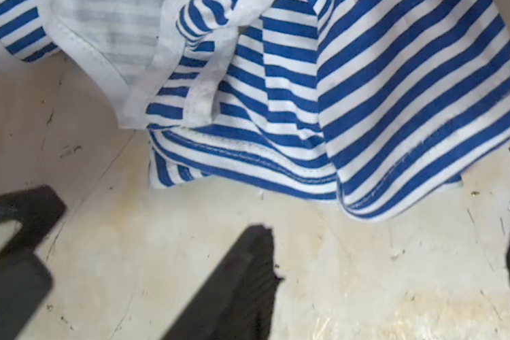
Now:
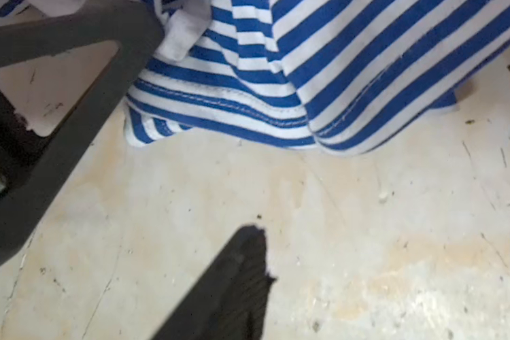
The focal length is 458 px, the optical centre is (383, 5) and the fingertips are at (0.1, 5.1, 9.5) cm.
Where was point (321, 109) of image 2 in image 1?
[356, 187]
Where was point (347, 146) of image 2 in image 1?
[371, 216]
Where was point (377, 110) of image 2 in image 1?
[400, 186]
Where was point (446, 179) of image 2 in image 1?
[452, 241]
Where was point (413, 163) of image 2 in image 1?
[423, 226]
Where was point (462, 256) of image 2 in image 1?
[463, 310]
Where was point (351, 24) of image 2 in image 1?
[385, 115]
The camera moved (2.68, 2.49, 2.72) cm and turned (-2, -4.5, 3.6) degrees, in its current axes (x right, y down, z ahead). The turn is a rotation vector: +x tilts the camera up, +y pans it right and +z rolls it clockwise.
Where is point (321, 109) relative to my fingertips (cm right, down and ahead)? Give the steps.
Same point in image 1: (356, 187)
Lens distortion: small
Without the rotation = (356, 187) rotated by (2, 4.5, -3.6) degrees = (403, 169)
Parallax in x = 403 − 321 = 82 px
Pixels from centre = 403 − 383 = 20 px
Depth = (focal length × move right − pixels from centre × move ahead) ÷ parallax = (458 × 2.68 − 20 × 2.72) ÷ 82 = (1227.44 − 54.4) ÷ 82 = 1173.04 ÷ 82 = 14.3 cm
Right of the camera ≈ -1.9 cm
Down from the camera ≈ 3.1 cm
From the fingertips = (right, down, depth) − fingertips = (-1.9, 3.1, 14.3) − (0.1, 5.1, 9.5) = (-2.0, -2.0, 4.8) cm
If I closed now, would that point be between the fingertips? no
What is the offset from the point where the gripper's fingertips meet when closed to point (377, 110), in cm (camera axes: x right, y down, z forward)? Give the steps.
Same point in image 1: (400, 186)
Lens distortion: small
Without the rotation = (400, 186) rotated by (2, 4.5, -3.6) degrees = (447, 166)
Parallax in x = 447 − 377 = 70 px
Pixels from centre = 447 − 383 = 64 px
Depth = (focal length × move right − pixels from centre × move ahead) ÷ parallax = (458 × 2.68 − 64 × 2.72) ÷ 70 = (1227.44 − 174.08) ÷ 70 = 1053.36 ÷ 70 = 15.0 cm
Right of the camera ≈ -0.2 cm
Down from the camera ≈ 3.2 cm
From the fingertips = (right, down, depth) − fingertips = (-0.2, 3.2, 15.0) − (0.1, 5.1, 9.5) = (-0.3, -1.9, 5.5) cm
If I closed now, would that point be between the fingertips? no
